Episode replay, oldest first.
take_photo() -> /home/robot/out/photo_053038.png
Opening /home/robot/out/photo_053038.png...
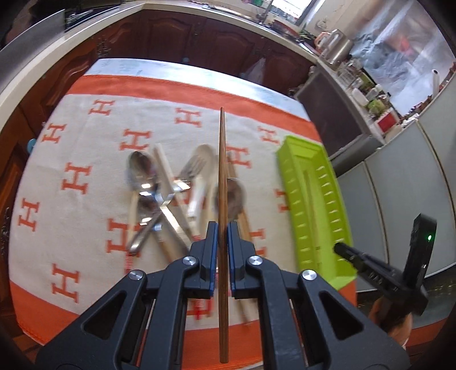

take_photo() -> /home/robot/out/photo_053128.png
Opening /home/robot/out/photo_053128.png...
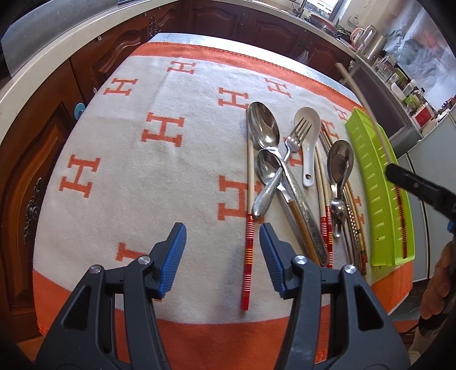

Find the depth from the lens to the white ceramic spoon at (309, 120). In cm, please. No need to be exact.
22 centimetres.

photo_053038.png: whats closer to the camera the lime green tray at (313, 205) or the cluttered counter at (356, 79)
The lime green tray.

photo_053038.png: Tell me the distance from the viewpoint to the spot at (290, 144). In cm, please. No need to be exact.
31 centimetres.

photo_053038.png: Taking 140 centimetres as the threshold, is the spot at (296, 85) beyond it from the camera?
No.

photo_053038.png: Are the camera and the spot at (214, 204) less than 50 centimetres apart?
Yes.

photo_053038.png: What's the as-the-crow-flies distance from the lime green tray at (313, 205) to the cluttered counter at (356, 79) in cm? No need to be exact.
96 centimetres.

